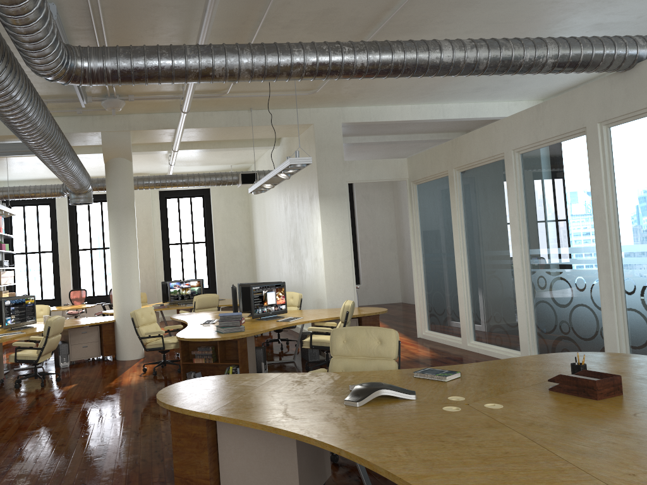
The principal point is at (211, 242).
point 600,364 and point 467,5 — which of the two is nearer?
point 600,364

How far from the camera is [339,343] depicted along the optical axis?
510cm

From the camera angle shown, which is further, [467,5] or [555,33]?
[555,33]

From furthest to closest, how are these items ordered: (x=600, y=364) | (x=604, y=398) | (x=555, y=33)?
(x=555, y=33)
(x=600, y=364)
(x=604, y=398)

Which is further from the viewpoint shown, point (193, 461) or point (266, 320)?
point (266, 320)

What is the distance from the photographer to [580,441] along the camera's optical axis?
8.64ft

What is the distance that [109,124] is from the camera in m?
10.0

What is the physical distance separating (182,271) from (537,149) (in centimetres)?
1146

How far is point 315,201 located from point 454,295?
2964mm

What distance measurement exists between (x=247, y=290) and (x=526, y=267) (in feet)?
13.5

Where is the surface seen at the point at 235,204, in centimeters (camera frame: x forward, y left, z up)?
(1727, -73, 118)

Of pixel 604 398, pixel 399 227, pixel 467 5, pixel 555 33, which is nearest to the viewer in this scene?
pixel 604 398

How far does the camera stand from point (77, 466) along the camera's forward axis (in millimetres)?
4854

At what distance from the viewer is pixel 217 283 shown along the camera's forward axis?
17109 mm

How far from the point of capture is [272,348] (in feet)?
34.1

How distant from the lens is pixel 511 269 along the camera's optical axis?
312 inches

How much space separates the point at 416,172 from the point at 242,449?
26.1 feet

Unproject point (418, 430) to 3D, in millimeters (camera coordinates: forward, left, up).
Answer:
(2943, -1087, -987)

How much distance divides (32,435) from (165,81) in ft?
12.7

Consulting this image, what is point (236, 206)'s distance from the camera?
1727cm

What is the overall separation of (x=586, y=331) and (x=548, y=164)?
6.87 ft

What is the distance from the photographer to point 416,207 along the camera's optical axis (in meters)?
10.5

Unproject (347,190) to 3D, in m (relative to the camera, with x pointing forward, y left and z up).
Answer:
(10.52, -2.56, 0.98)
